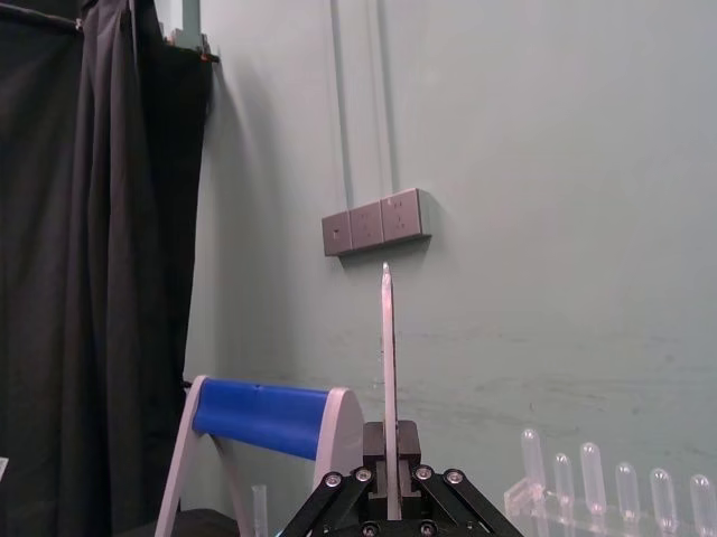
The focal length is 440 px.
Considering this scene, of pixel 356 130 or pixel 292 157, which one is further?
pixel 292 157

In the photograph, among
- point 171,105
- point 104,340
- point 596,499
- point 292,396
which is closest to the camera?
point 596,499

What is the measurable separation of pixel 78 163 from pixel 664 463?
128.3cm

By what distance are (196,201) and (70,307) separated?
19.06 inches

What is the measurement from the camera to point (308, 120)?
3.540 feet

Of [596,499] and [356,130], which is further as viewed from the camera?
[356,130]

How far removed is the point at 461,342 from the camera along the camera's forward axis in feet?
2.560

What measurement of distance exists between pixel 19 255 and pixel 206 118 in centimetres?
66.9

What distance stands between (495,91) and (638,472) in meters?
0.617

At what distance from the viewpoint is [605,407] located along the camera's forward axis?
61.7cm

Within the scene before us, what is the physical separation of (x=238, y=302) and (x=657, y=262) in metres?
1.026

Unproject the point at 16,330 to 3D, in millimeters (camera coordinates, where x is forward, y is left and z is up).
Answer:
(1026, 814, -129)

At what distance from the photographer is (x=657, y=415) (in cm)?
57.5

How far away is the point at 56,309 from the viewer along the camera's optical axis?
3.426 ft

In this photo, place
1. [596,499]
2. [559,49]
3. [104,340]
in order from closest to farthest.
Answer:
[596,499] < [559,49] < [104,340]

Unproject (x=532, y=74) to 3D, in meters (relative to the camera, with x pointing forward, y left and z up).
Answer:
(0.701, -0.272, 0.323)

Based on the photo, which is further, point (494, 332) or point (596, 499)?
point (494, 332)

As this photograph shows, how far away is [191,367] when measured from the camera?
4.766 ft

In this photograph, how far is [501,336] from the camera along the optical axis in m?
0.729

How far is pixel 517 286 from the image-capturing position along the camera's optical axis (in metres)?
0.713

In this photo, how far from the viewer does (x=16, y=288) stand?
1040 mm

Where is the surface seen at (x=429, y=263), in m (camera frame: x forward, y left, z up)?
(0.830, -0.125, 0.023)

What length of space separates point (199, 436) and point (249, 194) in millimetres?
787
